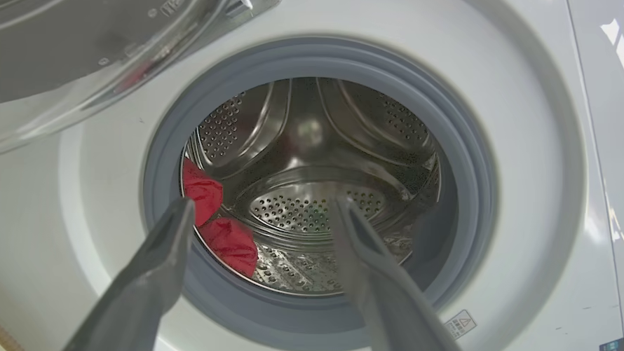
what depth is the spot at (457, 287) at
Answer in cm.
36.9 centimeters
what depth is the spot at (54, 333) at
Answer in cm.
39.1 centimeters
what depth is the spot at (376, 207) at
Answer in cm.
76.6 centimeters
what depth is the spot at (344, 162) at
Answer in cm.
73.1 centimeters
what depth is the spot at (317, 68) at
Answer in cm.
30.1 centimeters
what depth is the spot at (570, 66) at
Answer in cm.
28.4 centimeters
